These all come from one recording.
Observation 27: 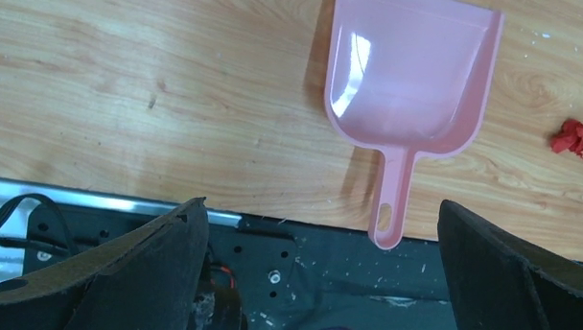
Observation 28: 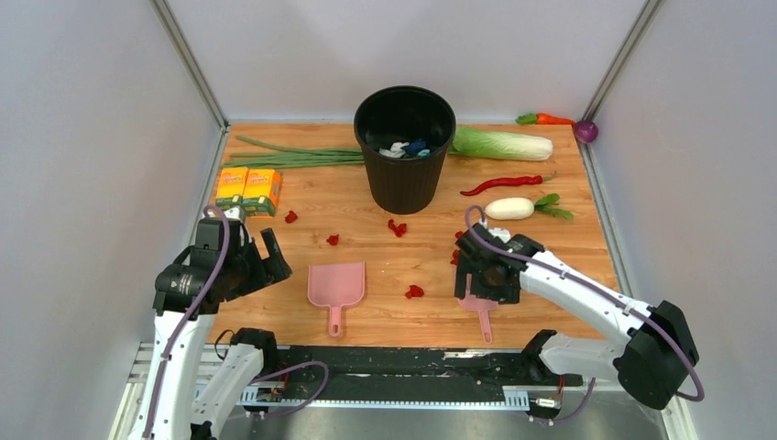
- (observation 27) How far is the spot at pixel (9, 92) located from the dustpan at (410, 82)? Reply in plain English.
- Roughly 29.0 cm.
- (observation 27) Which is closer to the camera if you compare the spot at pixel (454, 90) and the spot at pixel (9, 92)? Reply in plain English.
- That would be the spot at pixel (9, 92).
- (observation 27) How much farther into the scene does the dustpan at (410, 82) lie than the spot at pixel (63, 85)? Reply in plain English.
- Around 4.5 cm, I think.
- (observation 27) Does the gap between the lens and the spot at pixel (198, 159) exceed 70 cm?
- No.
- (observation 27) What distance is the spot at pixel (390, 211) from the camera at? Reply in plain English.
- 33.5 cm from the camera.
